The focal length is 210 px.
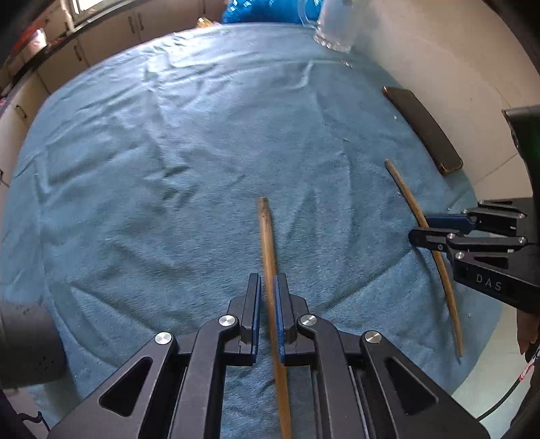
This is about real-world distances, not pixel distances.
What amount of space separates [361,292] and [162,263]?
14.6 centimetres

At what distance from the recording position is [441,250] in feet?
0.40

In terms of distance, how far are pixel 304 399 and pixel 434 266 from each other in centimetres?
16.7

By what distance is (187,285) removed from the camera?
0.13 metres

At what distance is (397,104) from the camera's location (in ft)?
0.73

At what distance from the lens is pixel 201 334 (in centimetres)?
6.7

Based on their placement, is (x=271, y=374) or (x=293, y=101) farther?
(x=293, y=101)

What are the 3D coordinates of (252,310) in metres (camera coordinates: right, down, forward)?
(-0.007, 0.038, 0.086)

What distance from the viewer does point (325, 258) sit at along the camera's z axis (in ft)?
0.47

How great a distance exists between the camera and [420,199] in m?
0.18

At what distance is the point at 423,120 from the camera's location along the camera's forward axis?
0.715 feet

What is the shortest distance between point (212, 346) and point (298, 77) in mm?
282

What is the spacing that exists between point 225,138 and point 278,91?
9.4 centimetres

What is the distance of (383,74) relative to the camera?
0.26 m

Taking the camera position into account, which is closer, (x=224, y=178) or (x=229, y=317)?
(x=229, y=317)

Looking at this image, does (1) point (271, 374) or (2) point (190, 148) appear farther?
(2) point (190, 148)

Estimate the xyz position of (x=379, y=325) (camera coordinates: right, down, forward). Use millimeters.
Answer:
(87, 77, 131)
